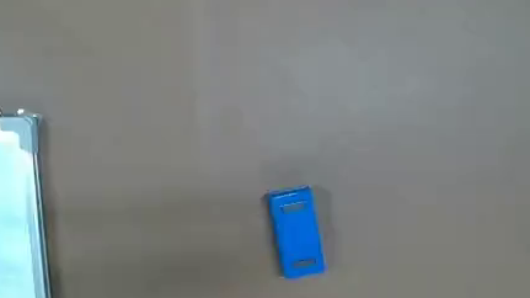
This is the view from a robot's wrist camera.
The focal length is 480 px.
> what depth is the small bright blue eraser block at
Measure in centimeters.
58.6 centimetres.
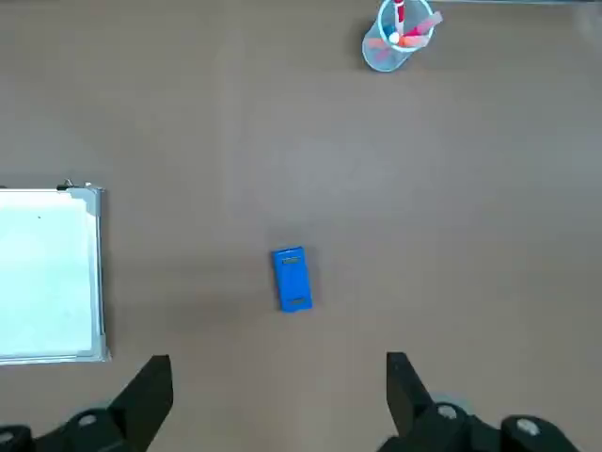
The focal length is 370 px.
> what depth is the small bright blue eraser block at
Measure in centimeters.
62.3 centimetres.
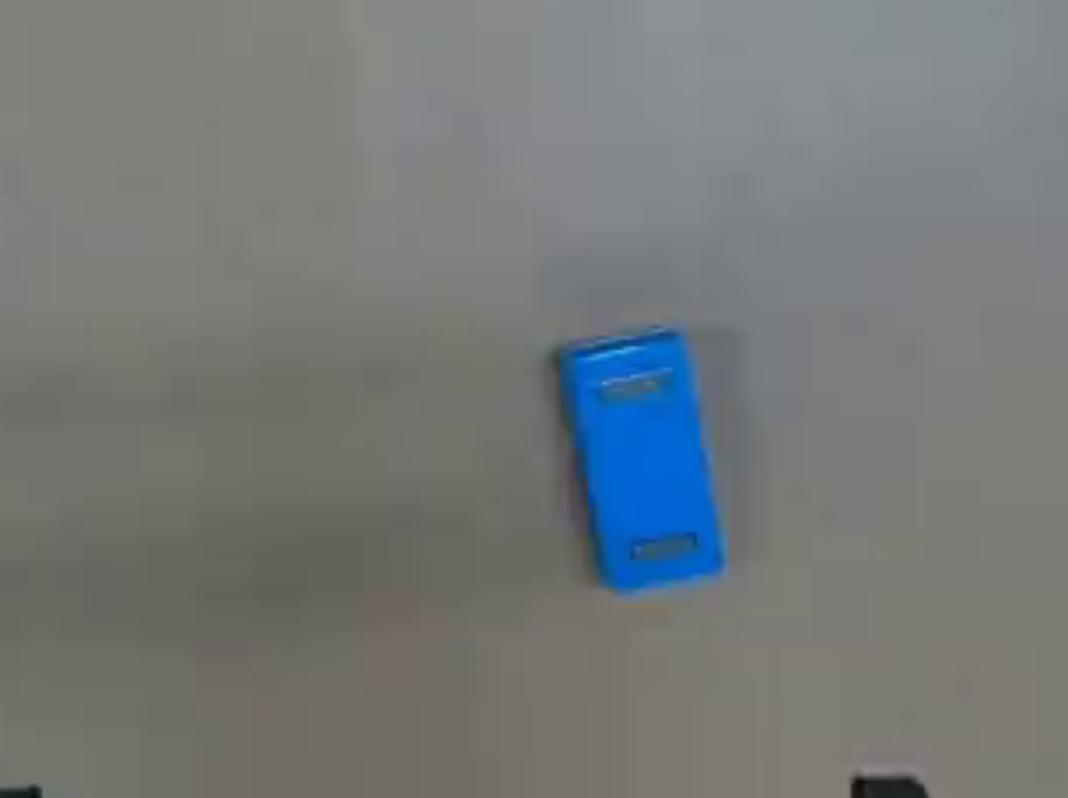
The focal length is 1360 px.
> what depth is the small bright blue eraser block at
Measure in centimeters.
58.0 centimetres.
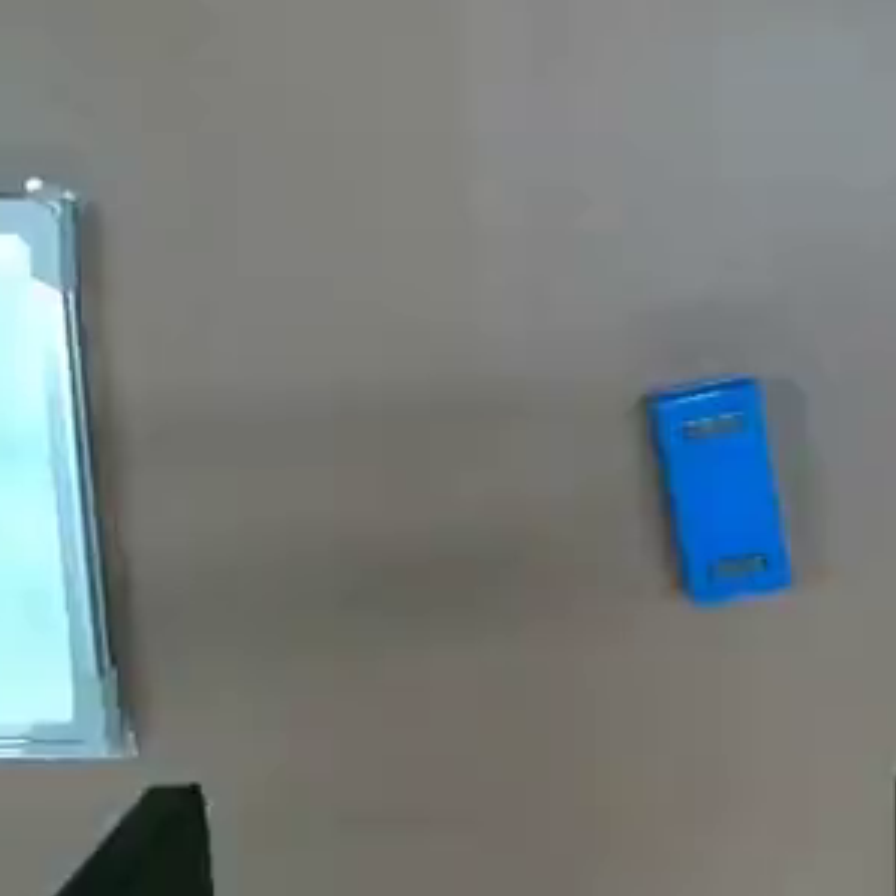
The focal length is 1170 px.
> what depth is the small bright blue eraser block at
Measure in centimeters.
57.4 centimetres.
